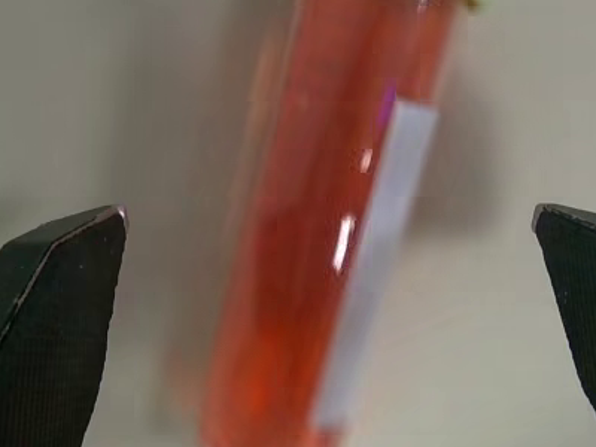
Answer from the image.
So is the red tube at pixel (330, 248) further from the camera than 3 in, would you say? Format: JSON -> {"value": true}
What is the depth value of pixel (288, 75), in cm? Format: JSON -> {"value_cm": 10}
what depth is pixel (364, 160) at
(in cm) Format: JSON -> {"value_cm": 10}
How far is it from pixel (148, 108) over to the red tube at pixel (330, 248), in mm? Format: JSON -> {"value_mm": 49}
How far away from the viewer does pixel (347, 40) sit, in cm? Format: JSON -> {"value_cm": 10}
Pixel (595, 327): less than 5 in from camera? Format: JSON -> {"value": true}
